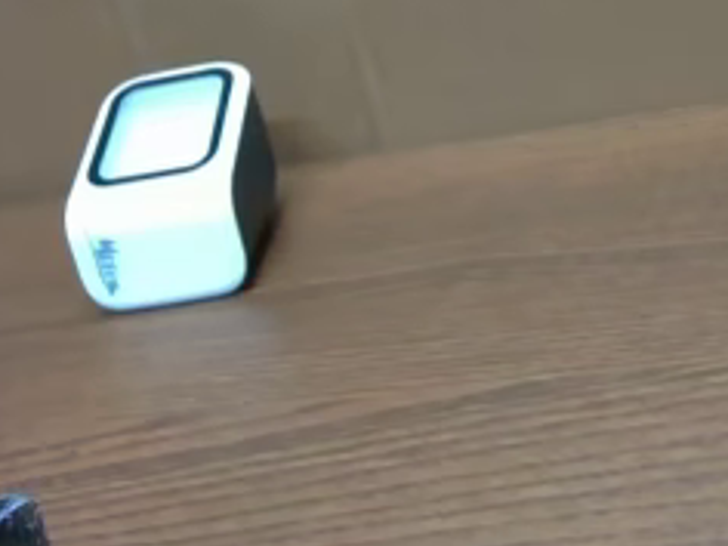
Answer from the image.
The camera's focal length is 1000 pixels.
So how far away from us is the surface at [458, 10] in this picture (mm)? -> 598 mm.
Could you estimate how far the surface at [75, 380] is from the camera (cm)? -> 51.2 cm.
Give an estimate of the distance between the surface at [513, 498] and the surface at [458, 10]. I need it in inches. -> 13.3 in.
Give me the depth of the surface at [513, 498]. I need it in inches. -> 14.1 in.
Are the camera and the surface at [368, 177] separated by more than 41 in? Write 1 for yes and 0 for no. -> 0
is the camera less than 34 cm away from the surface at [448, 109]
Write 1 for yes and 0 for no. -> 0
